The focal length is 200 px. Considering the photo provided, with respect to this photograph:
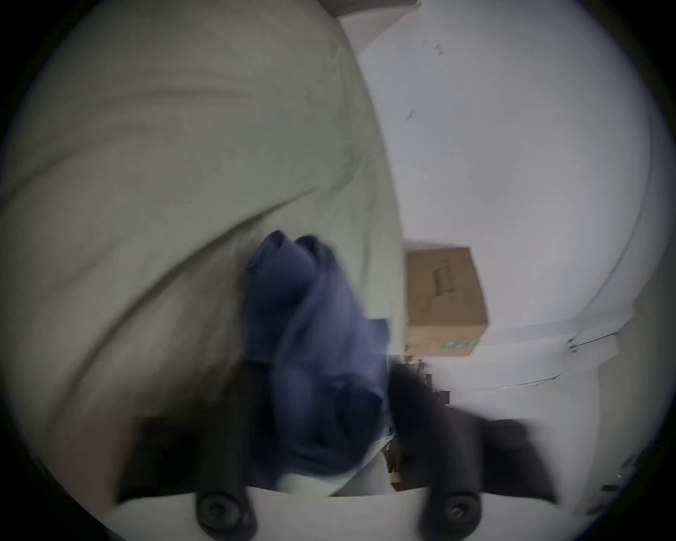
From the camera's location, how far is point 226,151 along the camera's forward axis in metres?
0.087

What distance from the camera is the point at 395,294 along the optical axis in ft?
2.324

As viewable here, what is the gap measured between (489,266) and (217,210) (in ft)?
5.582

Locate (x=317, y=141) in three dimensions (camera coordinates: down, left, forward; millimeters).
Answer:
(-149, 24, 197)

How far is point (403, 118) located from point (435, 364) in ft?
10.897

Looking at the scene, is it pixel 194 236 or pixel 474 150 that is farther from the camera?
pixel 474 150

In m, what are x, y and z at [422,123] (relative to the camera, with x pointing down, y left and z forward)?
(-0.712, -0.402, 0.733)

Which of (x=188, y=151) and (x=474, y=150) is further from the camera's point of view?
(x=474, y=150)

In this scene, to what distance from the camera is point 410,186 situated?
1009 mm

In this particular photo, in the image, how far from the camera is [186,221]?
0.227 feet

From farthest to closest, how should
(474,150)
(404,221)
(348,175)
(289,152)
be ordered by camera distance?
(404,221)
(474,150)
(348,175)
(289,152)

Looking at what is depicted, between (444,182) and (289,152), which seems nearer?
(289,152)

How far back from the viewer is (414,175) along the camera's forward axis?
95.7 centimetres

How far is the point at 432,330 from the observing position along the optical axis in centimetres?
99.4

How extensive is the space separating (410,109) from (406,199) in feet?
1.682

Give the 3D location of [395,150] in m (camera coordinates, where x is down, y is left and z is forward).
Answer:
(-0.620, -0.290, 0.880)

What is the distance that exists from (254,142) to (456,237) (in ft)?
4.509

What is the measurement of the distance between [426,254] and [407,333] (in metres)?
0.575

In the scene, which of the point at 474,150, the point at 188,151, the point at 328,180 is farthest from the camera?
the point at 474,150

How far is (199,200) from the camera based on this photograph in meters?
0.075

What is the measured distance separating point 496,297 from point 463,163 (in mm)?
1329

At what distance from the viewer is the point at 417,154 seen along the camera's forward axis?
2.834 feet

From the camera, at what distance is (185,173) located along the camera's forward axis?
0.217 ft
